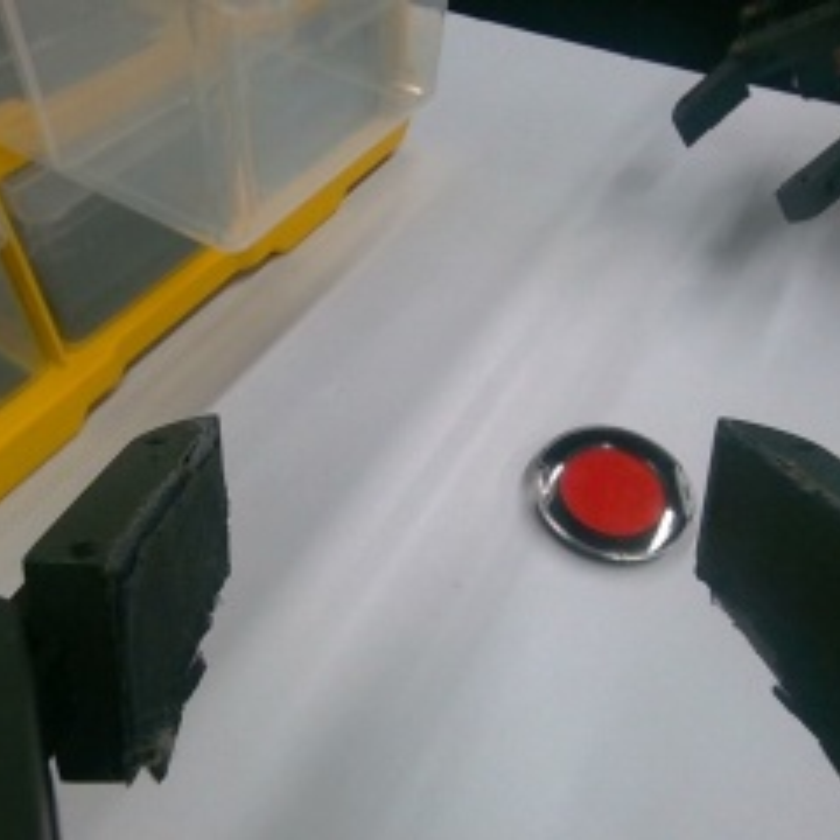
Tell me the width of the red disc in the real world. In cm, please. 4.0 centimetres
